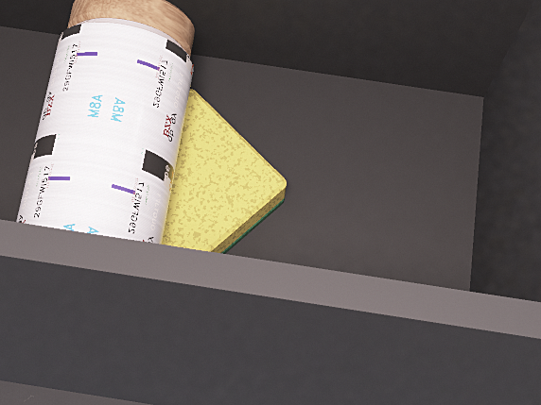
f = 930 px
Depth to the jar near [112, 118], please. [cm] Tell me briefly.
Its depth is about 39.2 cm.
Is the gap between the camera and point [272, 120] smaller than 80 cm? (Y/N)
Y.
Please report the distance between the lens and point [287, 259]. [cm] Tell me briefly.
Estimated at 47.0 cm.
What's the distance to point [491, 201] from the camera position in cm? Tell me briefly.
Somewhere near 44.7 cm.
What depth does the camera see point [357, 8] at in cm? Tell me briefly.
The depth is 44.7 cm.
Need the closer of point [44, 303] and point [374, 77] to the camera. Tell me briefly.
That would be point [44, 303].
